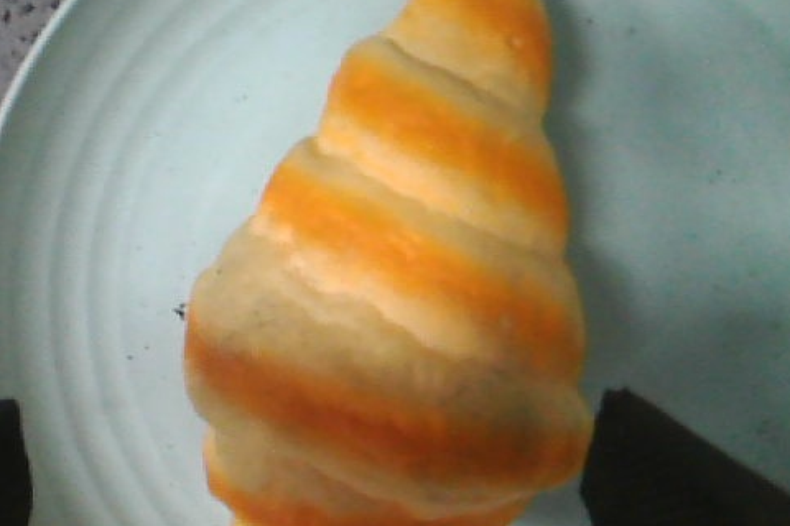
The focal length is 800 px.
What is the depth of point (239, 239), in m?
0.154
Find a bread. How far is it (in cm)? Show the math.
Position in the image: (385, 332)
Edge pixels: (188, 317), (570, 274)
Span in pixels = sqrt((570 - 188)**2 + (317 - 274)**2) = 384 px
Actual span ~ 7.2 cm
Distance from the camera = focal length * actual span / span in pixels = 800 * 7.2 / 384 = 15.0 cm
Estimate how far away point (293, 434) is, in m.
0.140
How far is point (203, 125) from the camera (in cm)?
18.9
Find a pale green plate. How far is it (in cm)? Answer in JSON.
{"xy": [185, 64], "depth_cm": 18.8}
